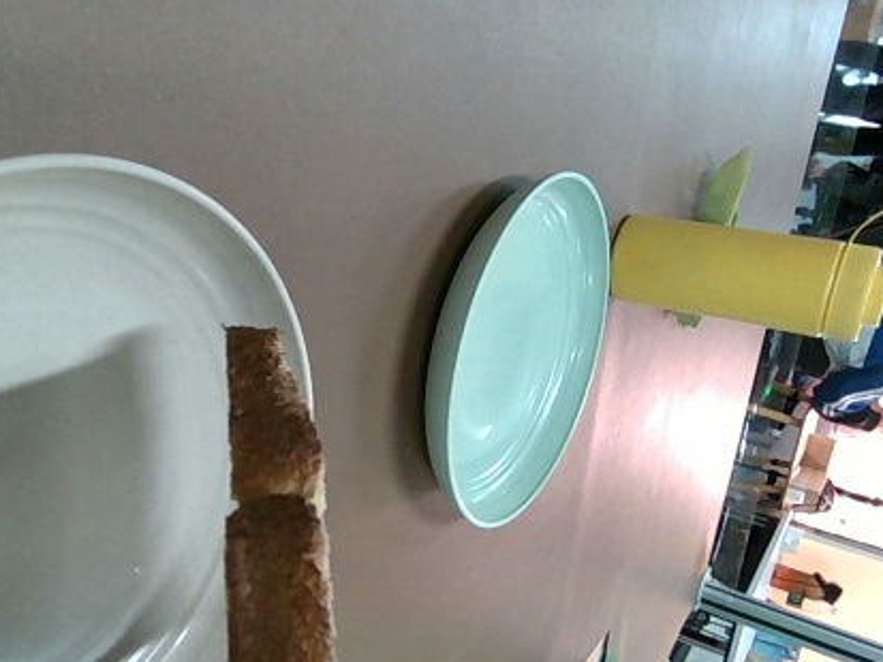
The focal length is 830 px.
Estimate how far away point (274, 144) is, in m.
0.290
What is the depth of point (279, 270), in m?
0.309
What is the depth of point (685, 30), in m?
0.622
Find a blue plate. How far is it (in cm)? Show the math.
Location: (524, 312)
Edges: (472, 522), (560, 174)
Span in pixels = sqrt((560 - 472)^2 + (522 - 174)^2) = 359 px
Actual span: about 19.8 cm
Depth = focal length * actual span / span in pixels = 830 * 19.8 / 359 = 45.8 cm
